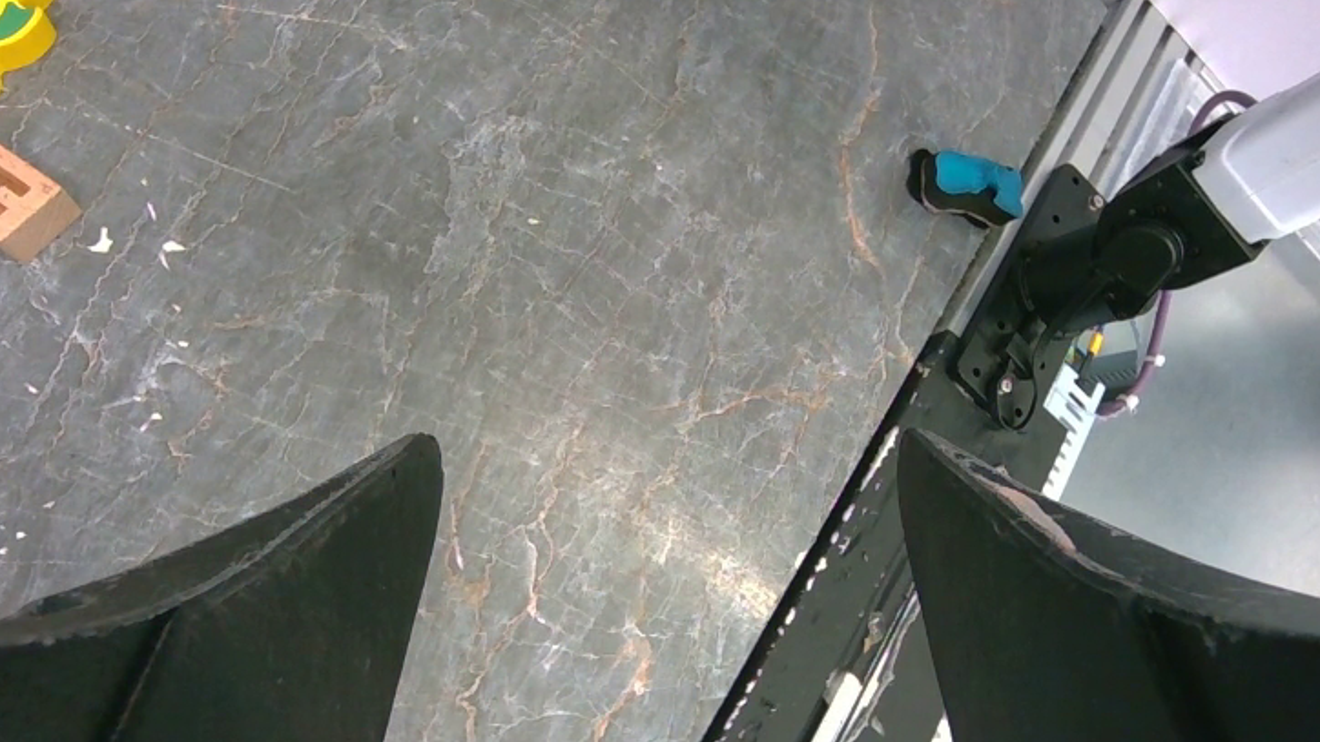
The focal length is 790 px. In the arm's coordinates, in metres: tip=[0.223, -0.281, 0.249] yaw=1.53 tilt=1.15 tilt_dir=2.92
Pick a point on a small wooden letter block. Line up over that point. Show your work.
Small wooden letter block: at (6, 201)
Spot straight below the gripper: (483, 503)
Error right in the image ≈ -0.183 m
Error up in the image ≈ 0.106 m
Image right, in the arm's axes = (cos(yaw), sin(yaw)) = (cos(1.53), sin(1.53)) = (0.041, 0.999)
Image up, in the arm's axes = (-sin(yaw), cos(yaw)) = (-0.999, 0.041)
Move = error right * image right + error up * image up = -0.183 * (0.041, 0.999) + 0.106 * (-0.999, 0.041) = (-0.113, -0.178) m
Goal = tip + move = (0.223, -0.281) + (-0.113, -0.178) = (0.110, -0.459) m
Length of the move = sqrt((-0.113)^2 + (-0.178)^2) = 0.211 m
Lined up already (within 0.02 m)? 0.211 >= 0.02, so no
